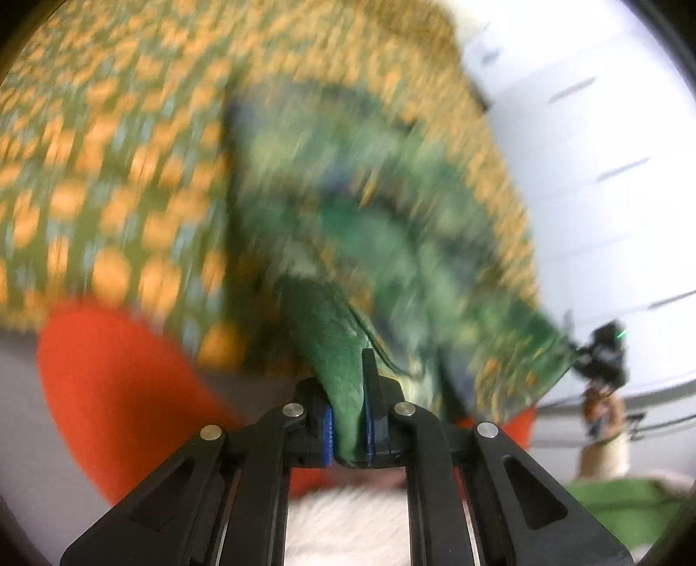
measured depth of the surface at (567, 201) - 120 centimetres
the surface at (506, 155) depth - 159 centimetres
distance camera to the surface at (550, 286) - 128 centimetres
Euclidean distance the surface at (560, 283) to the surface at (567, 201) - 54 centimetres
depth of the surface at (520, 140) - 148 centimetres
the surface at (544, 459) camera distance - 114 centimetres
